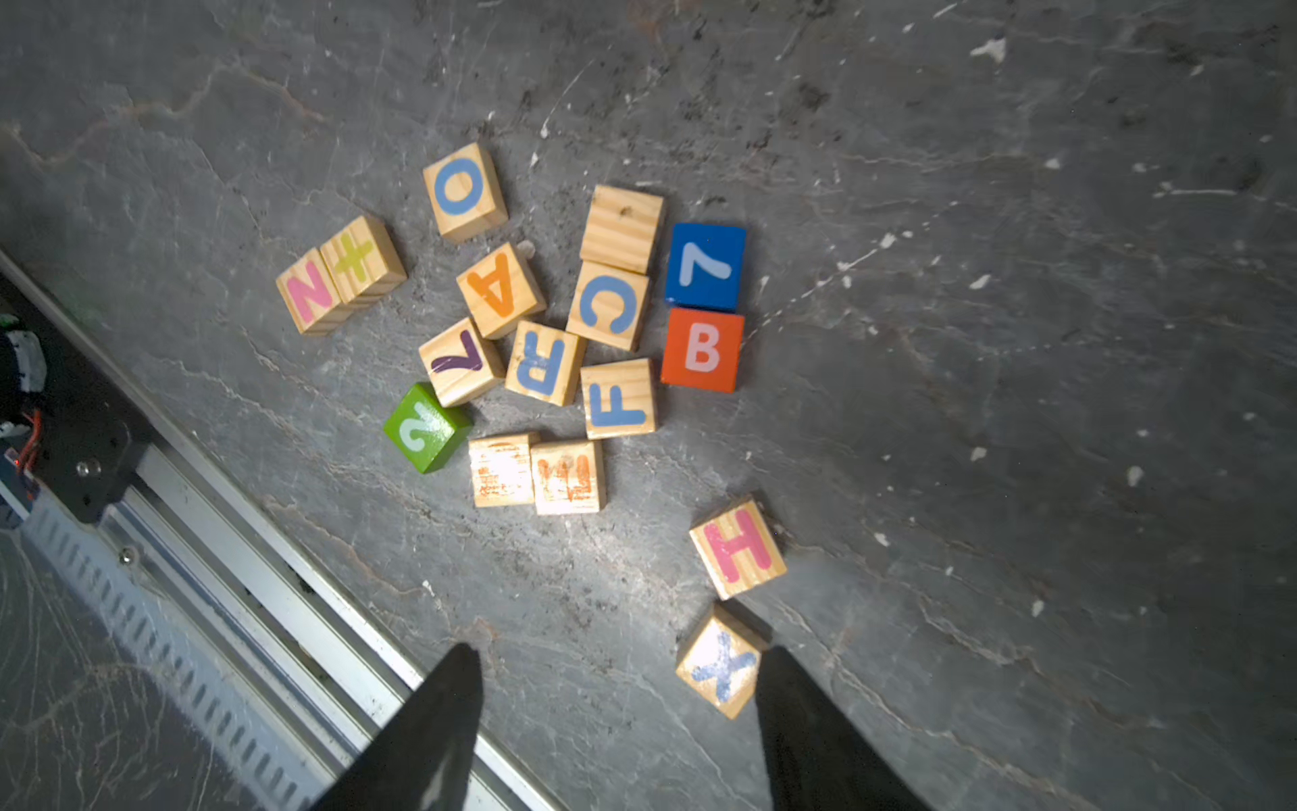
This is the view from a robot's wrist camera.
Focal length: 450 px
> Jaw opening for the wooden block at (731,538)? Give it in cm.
About 2.8cm.
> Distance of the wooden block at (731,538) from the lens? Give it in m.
About 0.184m.
